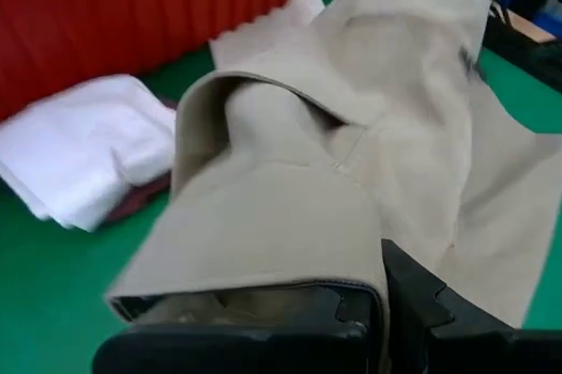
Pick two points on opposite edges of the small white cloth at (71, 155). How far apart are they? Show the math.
True size ≈ 13.2 cm
Edges: (20, 196), (150, 93)
Size in the image = √((150 - 20)² + (196 - 93)²) = 166 px
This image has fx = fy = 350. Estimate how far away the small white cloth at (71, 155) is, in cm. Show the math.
Distance from the camera = focal length · true size / size in the image = 350 · 13.2 / 166 = 27.8 cm
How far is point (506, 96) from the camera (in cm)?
52.2
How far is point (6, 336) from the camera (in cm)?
24.3
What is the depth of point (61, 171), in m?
0.27
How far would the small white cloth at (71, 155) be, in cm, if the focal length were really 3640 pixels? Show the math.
Distance from the camera = focal length · true size / size in the image = 3640 · 13.2 / 166 = 289.4 cm
